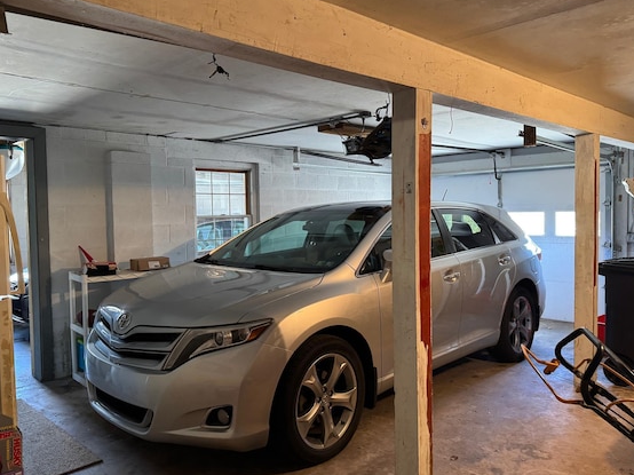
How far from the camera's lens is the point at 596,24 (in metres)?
2.34

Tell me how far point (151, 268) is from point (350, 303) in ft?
8.89

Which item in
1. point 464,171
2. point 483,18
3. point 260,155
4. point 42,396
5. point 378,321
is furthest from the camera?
point 464,171

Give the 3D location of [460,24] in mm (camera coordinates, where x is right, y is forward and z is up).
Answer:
(638, 2290, 945)

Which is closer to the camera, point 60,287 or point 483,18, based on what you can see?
point 483,18

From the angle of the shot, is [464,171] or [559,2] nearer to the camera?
[559,2]

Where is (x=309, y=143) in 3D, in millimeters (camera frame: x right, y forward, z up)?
(-97, 6605, 1207)

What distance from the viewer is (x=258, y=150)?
21.8 ft

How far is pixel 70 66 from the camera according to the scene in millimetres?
3011

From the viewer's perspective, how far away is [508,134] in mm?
6049

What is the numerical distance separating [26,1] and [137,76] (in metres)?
1.89

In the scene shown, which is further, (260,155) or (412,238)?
(260,155)

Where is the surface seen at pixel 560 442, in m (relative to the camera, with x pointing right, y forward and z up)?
(1.54, 3.25, -1.29)

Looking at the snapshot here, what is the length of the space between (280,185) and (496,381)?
3.81m

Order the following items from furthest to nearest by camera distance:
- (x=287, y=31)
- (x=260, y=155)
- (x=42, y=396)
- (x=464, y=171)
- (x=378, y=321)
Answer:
1. (x=464, y=171)
2. (x=260, y=155)
3. (x=42, y=396)
4. (x=378, y=321)
5. (x=287, y=31)

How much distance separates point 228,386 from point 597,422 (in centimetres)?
260

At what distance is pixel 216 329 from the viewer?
106 inches

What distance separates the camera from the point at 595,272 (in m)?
4.04

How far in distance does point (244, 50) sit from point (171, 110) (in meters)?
2.71

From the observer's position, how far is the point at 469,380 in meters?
4.44

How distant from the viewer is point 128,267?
5.39 meters

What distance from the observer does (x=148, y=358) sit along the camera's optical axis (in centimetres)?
280

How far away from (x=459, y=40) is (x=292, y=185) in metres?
4.76
